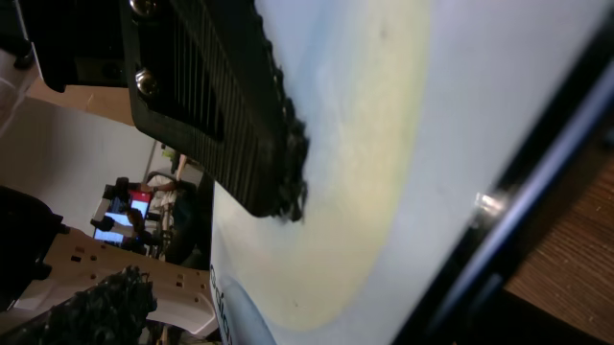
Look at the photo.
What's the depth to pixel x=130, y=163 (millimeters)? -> 3569
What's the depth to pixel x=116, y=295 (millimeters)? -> 77
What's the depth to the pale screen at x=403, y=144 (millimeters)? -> 40
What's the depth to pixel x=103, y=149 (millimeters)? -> 3464
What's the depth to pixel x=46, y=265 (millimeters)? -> 278
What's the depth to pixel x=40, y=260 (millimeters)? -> 277
